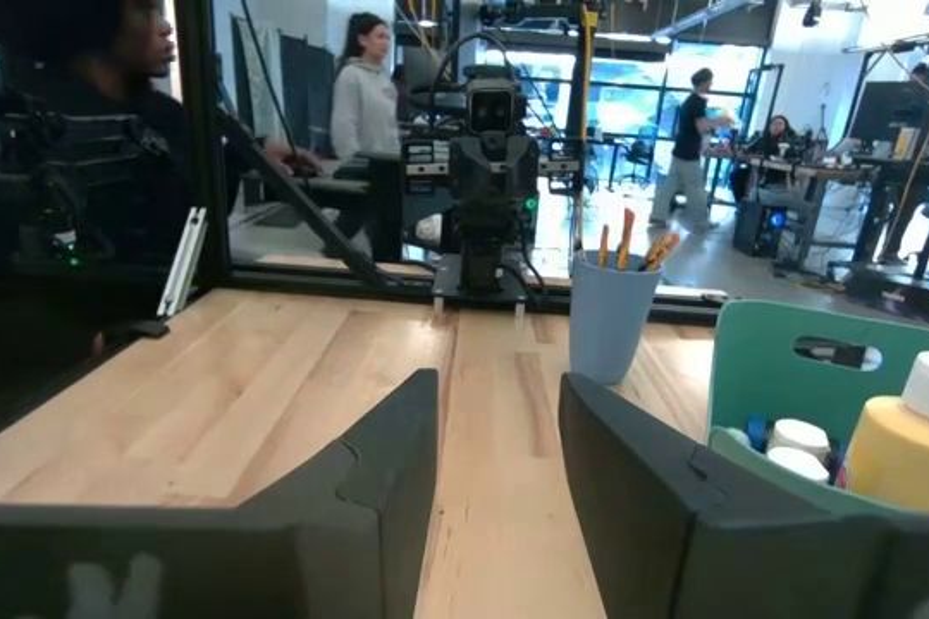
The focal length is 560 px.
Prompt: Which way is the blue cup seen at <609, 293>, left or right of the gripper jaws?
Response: right

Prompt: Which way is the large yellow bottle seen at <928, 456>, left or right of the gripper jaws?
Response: right

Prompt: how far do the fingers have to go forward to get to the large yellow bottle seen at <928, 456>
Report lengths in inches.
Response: 3.7 inches

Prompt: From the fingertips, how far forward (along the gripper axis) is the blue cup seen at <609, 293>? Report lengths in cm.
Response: 39.1 centimetres

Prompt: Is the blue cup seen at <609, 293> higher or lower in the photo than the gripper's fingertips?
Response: higher

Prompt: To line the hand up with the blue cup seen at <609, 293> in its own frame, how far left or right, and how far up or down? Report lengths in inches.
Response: 5.2 inches to the right, then 4.2 inches down

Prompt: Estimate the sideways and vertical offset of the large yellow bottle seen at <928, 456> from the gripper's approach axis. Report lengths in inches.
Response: 7.1 inches to the right, then 3.0 inches down

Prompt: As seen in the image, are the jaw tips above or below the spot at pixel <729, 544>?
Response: above

